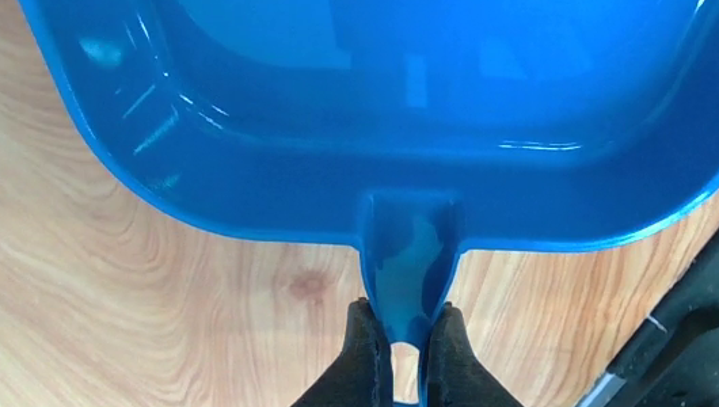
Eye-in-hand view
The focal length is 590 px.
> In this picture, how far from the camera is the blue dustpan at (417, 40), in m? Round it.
0.11 metres
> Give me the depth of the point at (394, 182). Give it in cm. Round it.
12 centimetres
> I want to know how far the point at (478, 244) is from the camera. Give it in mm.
112 millimetres
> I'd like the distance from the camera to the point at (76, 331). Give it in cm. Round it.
19 centimetres
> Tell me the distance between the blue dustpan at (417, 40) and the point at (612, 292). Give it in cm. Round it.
11 centimetres
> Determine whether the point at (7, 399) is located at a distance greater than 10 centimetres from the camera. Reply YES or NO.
YES
